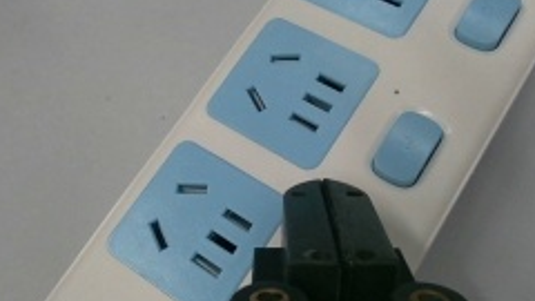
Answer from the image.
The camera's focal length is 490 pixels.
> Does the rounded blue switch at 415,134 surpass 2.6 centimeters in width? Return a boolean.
False
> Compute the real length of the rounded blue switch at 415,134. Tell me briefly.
1.8 centimeters, roughly.
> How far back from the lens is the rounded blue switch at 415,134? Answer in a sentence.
I'd say 11.4 centimeters.
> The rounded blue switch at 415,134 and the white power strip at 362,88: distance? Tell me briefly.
1.8 centimeters or so.
